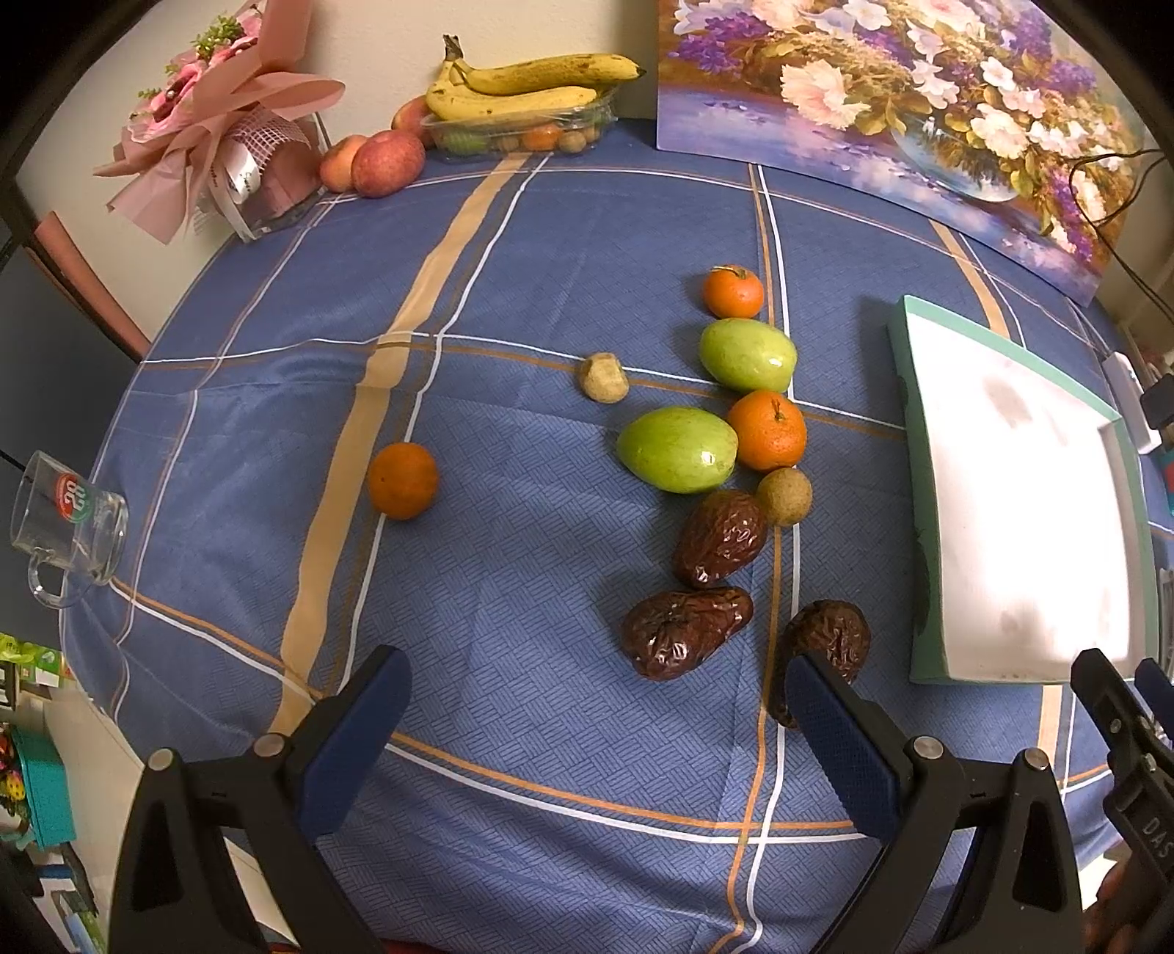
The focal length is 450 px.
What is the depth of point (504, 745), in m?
0.173
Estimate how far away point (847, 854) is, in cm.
14.0
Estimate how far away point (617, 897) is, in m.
0.143
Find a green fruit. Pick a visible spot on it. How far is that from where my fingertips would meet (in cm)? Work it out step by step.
Where the fingertips would meet: at (593, 632), depth ≈ 13.1 cm
Green fruit: at (679, 448), depth ≈ 18.3 cm
Ahead = object depth - fingertip depth = 18.3 - 13.1 = 5.2 cm
Right of the fingertips ≈ 3.5 cm
Down from the fingertips ≈ -6.3 cm
Total distance = sqrt(ahead^2 + right^2 + down^2) = sqrt(5.2^2 + 3.5^2 + (-6.3)^2) = 8.9 cm
